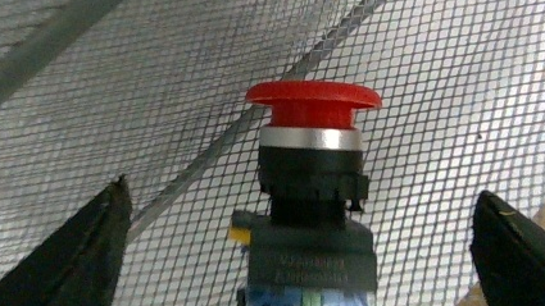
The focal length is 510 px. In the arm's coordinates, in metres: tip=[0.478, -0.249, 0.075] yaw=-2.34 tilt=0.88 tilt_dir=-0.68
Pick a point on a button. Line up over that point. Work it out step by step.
Button: at (310, 201)
Where the gripper would land: (290, 202)
Error right in the picture ~ 0.005 m
Error up in the picture ~ 0.001 m
Picture right, in the arm's axes = (cos(yaw), sin(yaw)) = (cos(-2.34), sin(-2.34)) = (-0.696, -0.718)
Picture up, in the arm's axes = (-sin(yaw), cos(yaw)) = (0.718, -0.696)
Move = error right * picture right + error up * picture up = 0.005 * (-0.696, -0.718) + 0.001 * (0.718, -0.696) = (-0.003, -0.004) m
Goal = tip + move = (0.478, -0.249) + (-0.003, -0.004) = (0.475, -0.253) m
Length of the move = sqrt((-0.003)**2 + (-0.004)**2) = 0.005 m
Lined up already (within 0.02 m)? 0.005 < 0.02, so yes
